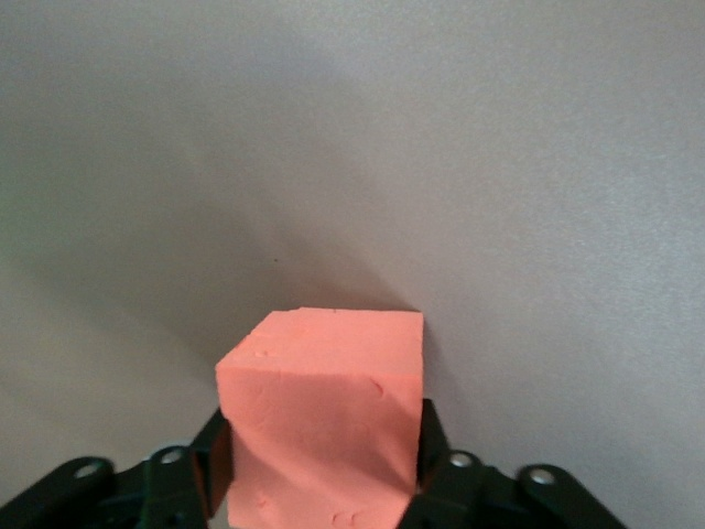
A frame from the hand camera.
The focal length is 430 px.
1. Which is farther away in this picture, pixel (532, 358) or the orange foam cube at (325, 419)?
pixel (532, 358)
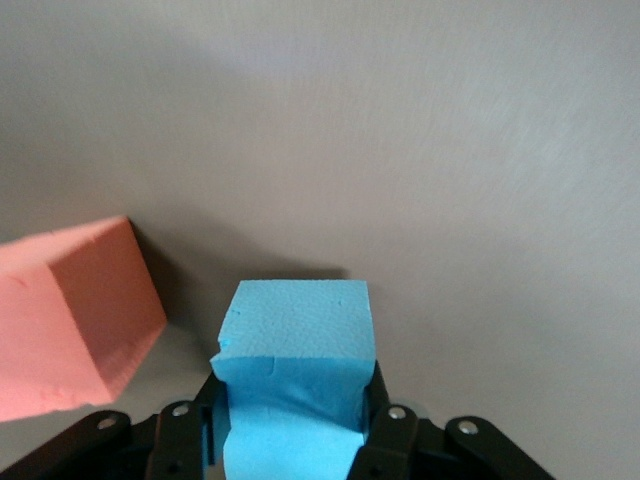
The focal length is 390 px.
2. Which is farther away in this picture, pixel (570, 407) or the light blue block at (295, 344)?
pixel (570, 407)
